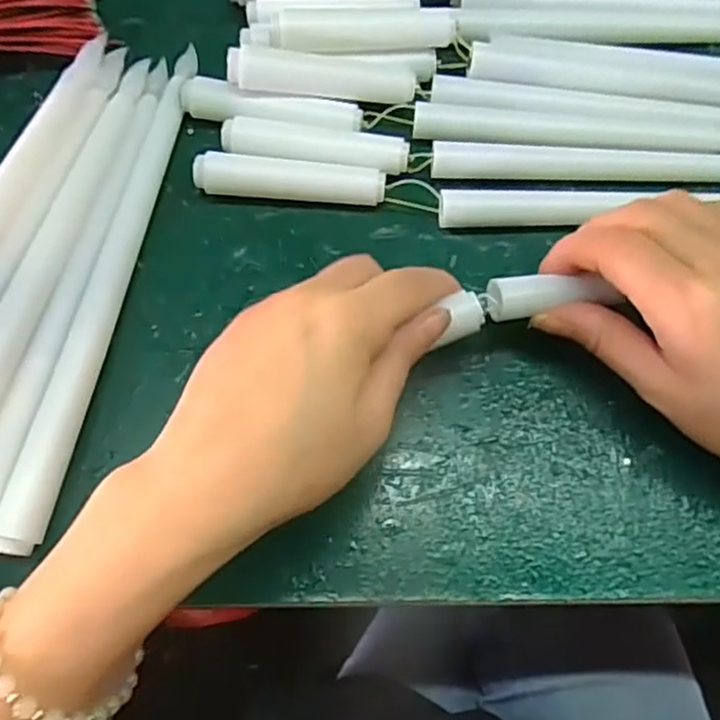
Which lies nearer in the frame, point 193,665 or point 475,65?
point 475,65

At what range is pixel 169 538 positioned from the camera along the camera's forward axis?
0.189 m

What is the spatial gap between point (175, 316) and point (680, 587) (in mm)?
238

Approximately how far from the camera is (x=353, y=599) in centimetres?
26.2

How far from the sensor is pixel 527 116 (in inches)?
12.90

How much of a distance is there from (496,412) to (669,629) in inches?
11.31

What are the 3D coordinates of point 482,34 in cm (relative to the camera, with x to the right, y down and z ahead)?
(6.0, -16.0, 32.8)

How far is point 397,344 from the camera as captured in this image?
234 millimetres

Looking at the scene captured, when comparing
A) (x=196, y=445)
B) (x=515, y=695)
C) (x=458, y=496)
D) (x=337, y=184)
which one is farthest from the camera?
(x=515, y=695)

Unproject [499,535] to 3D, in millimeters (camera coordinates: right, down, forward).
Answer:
(56, 70, 268)

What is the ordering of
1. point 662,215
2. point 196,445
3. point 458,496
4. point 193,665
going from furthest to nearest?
point 193,665 > point 458,496 > point 662,215 > point 196,445

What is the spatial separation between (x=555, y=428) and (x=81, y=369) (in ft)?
0.665

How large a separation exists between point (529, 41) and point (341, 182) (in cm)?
12.1

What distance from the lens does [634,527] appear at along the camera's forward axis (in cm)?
26.7

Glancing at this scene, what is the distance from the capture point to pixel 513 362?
291 mm

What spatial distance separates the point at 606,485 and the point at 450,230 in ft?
0.434

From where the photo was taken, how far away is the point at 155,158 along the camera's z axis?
32.0cm

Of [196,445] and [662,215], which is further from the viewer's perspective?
[662,215]

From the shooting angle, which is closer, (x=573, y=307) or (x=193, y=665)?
(x=573, y=307)

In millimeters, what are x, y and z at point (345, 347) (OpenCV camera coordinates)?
(-4, -4, 209)

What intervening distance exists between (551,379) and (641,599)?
9.3cm

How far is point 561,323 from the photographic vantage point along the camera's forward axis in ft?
0.866

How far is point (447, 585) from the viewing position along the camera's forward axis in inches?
10.31
